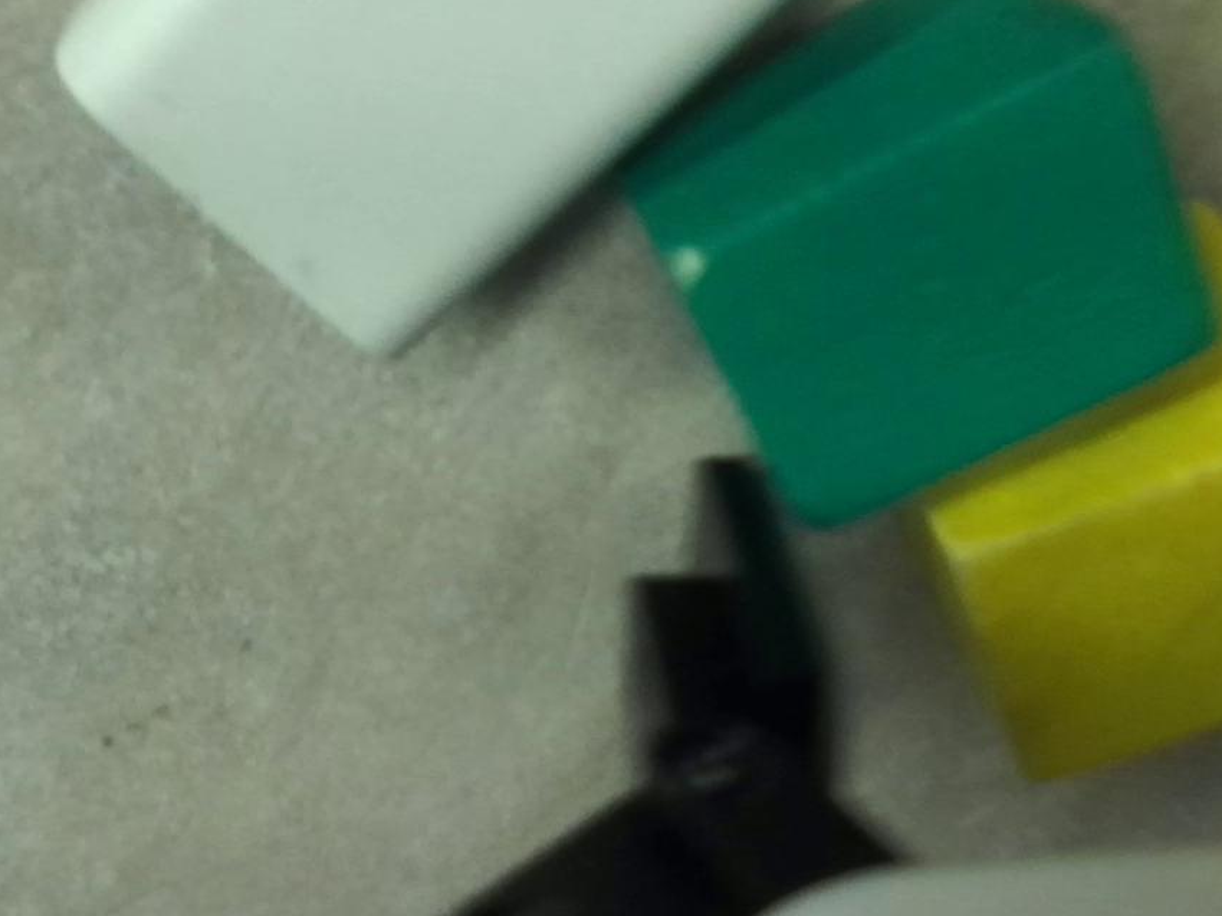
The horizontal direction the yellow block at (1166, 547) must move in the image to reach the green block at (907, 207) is left.
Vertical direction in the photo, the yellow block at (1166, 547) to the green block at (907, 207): up.
